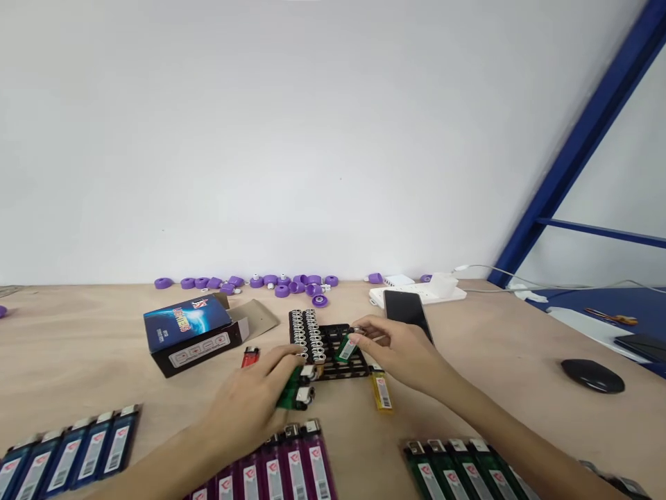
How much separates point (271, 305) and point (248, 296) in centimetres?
7.7

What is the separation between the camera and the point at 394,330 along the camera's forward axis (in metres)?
0.269

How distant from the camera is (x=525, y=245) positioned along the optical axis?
2.100 ft

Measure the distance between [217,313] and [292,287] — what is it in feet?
0.756

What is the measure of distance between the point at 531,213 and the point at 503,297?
28.5 centimetres

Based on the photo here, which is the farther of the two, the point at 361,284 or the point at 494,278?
the point at 494,278

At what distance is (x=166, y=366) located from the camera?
29.7 centimetres

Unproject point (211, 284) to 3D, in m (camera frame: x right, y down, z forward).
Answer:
(-0.334, 0.125, 0.545)

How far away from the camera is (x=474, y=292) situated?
0.641m

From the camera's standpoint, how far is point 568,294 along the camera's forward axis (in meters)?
0.751

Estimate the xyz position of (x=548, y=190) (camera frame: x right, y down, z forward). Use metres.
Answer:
(0.484, -0.182, 0.568)

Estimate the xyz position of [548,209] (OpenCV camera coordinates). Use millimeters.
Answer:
(504, -126, 591)

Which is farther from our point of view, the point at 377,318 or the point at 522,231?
the point at 522,231

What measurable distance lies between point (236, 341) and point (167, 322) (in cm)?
12.6

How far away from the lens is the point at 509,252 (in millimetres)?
657

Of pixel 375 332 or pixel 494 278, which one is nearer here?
pixel 375 332

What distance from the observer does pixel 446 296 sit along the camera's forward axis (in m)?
0.560

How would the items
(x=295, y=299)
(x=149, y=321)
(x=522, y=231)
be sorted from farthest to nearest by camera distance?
(x=522, y=231) → (x=295, y=299) → (x=149, y=321)

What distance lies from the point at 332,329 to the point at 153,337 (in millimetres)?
308

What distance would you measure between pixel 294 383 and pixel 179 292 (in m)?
0.486

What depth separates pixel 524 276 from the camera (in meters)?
0.758

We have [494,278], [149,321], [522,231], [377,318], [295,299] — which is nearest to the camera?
[377,318]

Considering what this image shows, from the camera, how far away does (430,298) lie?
1.830ft
